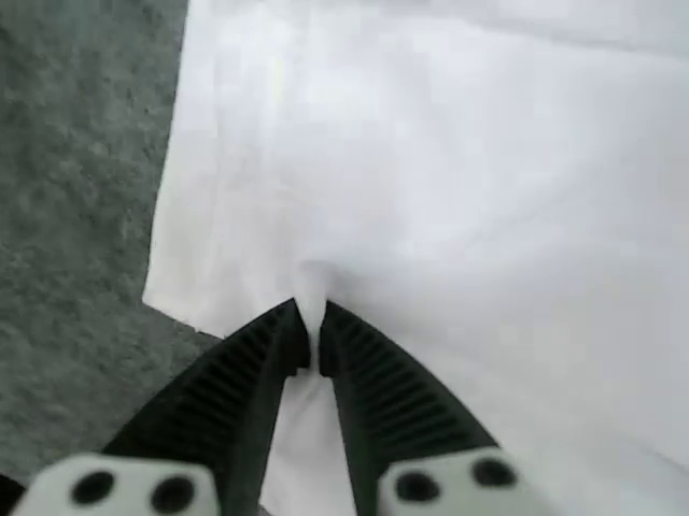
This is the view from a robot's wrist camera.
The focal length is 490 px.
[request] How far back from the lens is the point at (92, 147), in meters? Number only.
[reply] 0.121
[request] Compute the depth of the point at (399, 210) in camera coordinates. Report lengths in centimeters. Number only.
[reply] 12.3
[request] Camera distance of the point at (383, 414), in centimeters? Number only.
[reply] 9.4
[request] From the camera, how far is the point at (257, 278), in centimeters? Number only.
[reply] 13.7
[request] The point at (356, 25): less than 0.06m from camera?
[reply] No.
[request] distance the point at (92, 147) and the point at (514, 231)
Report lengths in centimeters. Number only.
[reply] 10.6
